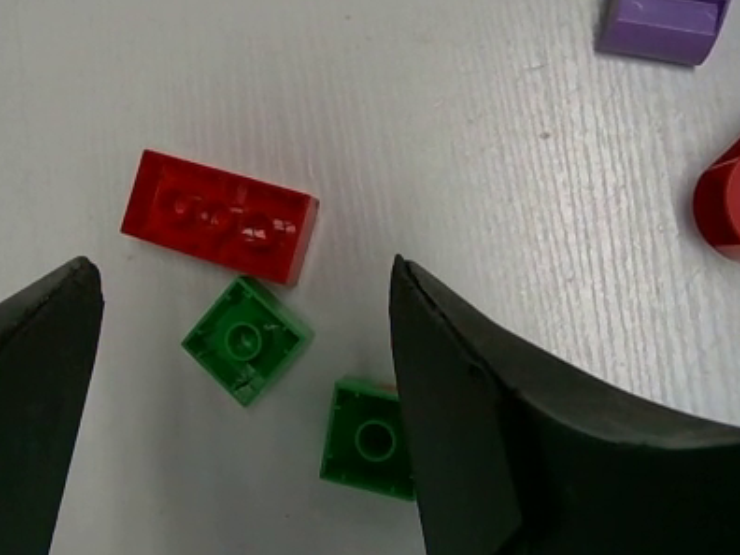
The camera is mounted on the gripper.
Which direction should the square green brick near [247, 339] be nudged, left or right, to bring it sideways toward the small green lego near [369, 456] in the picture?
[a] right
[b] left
[a]
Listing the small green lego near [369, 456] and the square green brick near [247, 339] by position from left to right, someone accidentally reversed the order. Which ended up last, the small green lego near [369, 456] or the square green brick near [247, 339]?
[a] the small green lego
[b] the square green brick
[b]
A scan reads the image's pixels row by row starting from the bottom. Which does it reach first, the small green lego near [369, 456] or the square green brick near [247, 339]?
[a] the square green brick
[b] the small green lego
[b]
